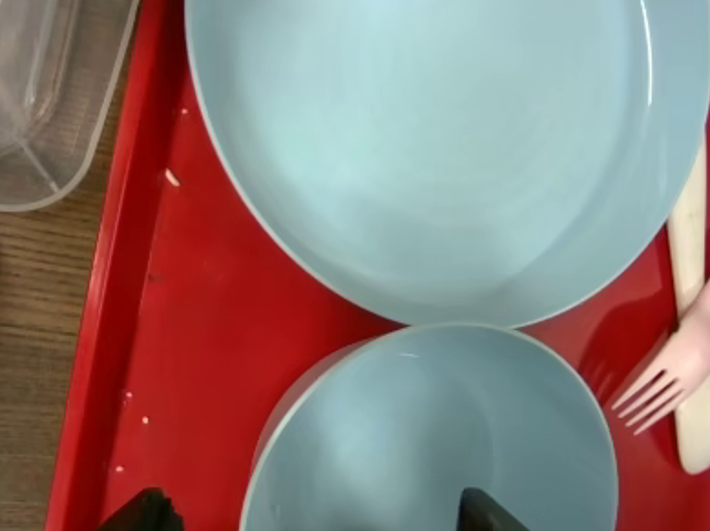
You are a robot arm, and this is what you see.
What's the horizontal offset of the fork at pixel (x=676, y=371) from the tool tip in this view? right: 13.5 cm
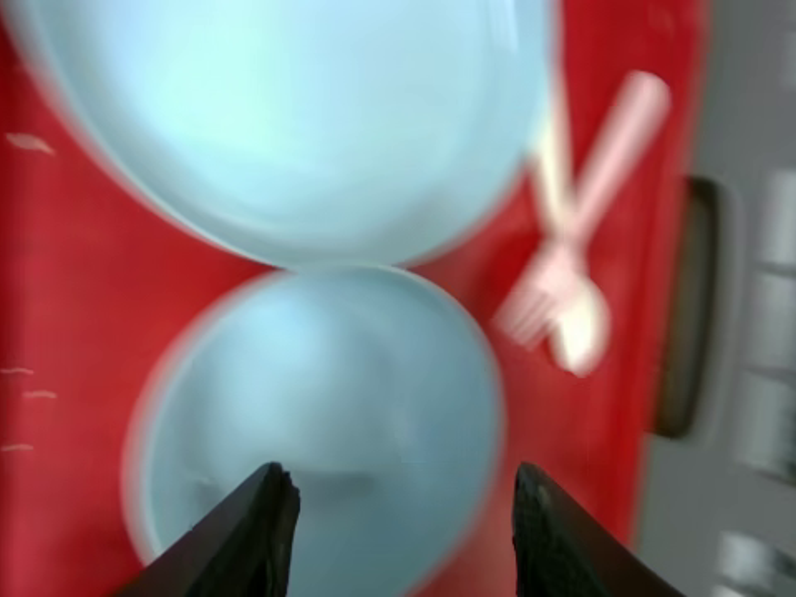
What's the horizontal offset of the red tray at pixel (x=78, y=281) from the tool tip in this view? left: 10.2 cm
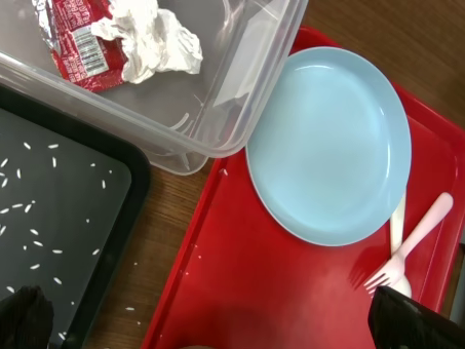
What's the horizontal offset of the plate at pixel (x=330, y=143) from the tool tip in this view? right: 11.7 cm
